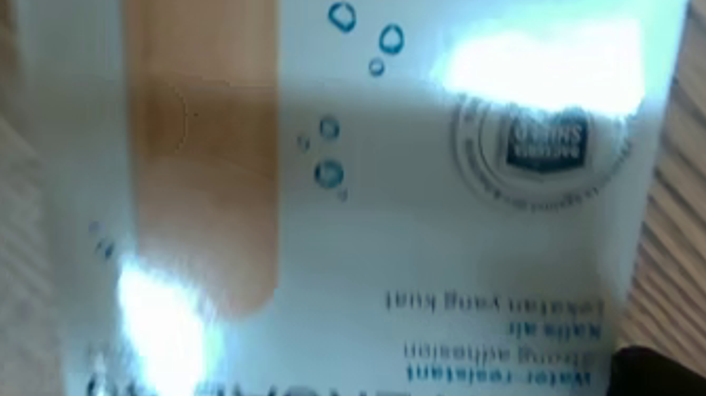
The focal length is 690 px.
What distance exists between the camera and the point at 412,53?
8.1 centimetres

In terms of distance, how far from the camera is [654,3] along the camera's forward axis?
0.261ft

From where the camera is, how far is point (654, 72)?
0.271 ft

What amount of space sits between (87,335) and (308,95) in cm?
4.8

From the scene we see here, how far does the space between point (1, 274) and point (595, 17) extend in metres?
0.117

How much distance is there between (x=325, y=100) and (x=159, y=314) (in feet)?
0.126

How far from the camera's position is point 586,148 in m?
0.086

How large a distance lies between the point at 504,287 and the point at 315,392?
0.030 metres

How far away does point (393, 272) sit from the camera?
9.2 cm

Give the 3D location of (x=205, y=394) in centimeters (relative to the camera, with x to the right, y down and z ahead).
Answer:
(-2.1, 2.8, 10.0)

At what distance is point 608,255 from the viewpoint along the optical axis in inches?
3.62

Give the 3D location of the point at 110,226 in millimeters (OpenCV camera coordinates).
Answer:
(-32, 4, 89)

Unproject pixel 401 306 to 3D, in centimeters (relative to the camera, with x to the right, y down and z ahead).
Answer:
(0.6, 1.4, 9.4)

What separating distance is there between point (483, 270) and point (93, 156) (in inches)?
2.06

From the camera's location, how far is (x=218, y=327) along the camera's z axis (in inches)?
3.74

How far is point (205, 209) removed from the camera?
88 millimetres

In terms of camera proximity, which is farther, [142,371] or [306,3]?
[142,371]

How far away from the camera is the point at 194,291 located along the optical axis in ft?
0.304

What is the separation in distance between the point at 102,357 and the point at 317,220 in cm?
3.8
